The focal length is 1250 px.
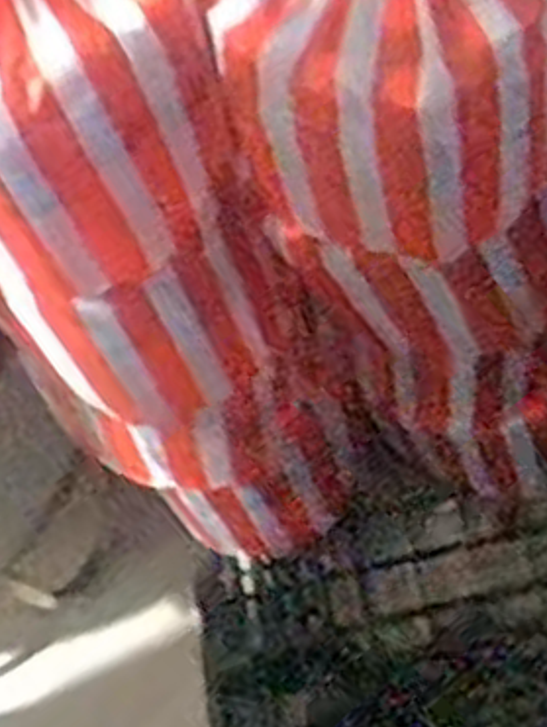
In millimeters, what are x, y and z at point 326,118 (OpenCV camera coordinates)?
(35, -165, 828)

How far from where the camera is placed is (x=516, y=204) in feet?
3.125

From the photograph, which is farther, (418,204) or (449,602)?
(449,602)

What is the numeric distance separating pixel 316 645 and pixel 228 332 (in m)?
0.540

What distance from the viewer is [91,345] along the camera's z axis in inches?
40.76

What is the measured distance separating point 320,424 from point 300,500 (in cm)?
9.2

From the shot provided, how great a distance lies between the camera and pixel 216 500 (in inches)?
53.19

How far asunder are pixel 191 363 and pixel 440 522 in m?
0.451

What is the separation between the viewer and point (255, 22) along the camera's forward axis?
0.818 m

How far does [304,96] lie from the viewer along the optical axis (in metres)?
0.822

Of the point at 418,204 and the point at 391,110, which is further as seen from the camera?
the point at 418,204

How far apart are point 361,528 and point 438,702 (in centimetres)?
21.6

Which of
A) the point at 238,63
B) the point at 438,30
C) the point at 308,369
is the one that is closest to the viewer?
the point at 438,30

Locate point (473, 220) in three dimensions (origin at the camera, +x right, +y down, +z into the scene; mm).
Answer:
(147, -105, 905)

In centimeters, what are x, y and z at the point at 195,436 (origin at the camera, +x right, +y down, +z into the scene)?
(-7.2, 6.6, 118.2)

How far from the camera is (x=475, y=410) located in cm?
126.5

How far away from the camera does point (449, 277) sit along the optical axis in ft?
3.254

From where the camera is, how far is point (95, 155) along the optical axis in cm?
86.1

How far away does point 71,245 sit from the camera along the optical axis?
91.5cm

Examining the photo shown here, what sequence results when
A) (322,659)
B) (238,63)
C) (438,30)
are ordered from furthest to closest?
(322,659)
(238,63)
(438,30)

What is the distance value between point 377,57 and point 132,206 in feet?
0.748

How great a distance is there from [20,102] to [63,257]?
15.0 centimetres

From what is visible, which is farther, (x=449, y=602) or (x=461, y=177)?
(x=449, y=602)
